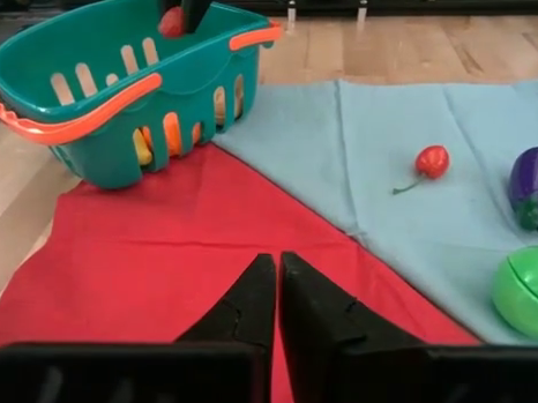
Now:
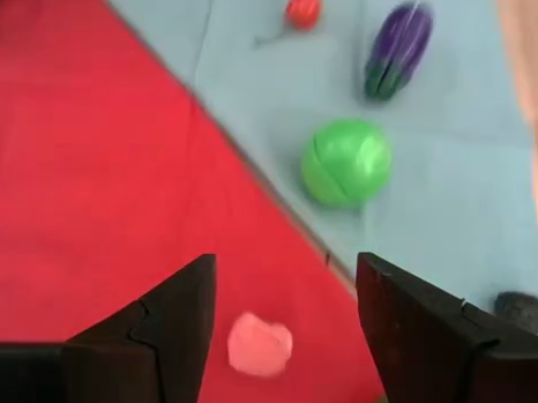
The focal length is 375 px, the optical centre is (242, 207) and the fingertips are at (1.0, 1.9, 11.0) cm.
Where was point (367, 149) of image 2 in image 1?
out of view
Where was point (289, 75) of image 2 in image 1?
[436, 216]
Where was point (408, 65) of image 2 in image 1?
out of view
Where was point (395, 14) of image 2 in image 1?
[524, 158]
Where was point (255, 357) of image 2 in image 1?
out of view
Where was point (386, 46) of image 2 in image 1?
[528, 185]
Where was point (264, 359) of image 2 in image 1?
out of view
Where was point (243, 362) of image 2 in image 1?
out of view
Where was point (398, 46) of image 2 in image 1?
out of view
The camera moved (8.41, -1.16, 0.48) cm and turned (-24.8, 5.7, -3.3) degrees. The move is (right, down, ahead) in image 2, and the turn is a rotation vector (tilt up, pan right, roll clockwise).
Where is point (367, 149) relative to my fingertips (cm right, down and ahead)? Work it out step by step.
Same point in image 1: out of view, so can't triangulate
Depth by eye ≈ 19.0 cm
Right of the camera = (x - centre x) * depth / focal length = (367 - 242) * 19.0 / 375 = 6.3 cm
Down from the camera = (y - centre y) * depth / focal length = (149 - 207) * 19.0 / 375 = -2.9 cm
Offset = (right, down, depth) - fingertips = (6.3, -2.9, 19.0) - (1.0, 1.9, 11.0) = (5.3, -4.8, 8.0) cm
Would the fingertips close on that exact spot? no
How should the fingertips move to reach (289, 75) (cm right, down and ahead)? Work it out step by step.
Same point in image 1: (436, 216)
Lens distortion: small
Corrected for the turn = (436, 216) rotated by (24.8, -5.7, 3.3) degrees = (408, 59)
Shift in x = 408 - 289 = 119 px
Pixels from centre = 408 - 242 = 166 px
Depth = (focal length * move right - pixels from centre * move ahead) / shift = (375 * 8.41 - 166 * 0.48) / 119 = (3153.75 - 79.68) / 119 = 3074.07 / 119 = 25.8 cm
Right of the camera = (x - centre x) * depth / focal length = (289 - 242) * 25.8 / 375 = 3.2 cm
Down from the camera = (y - centre y) * depth / focal length = (75 - 207) * 25.8 / 375 = -9.1 cm
Offset = (right, down, depth) - fingertips = (3.2, -9.1, 25.8) - (1.0, 1.9, 11.0) = (2.2, -11.0, 14.8) cm
Would the fingertips close on that exact spot? no
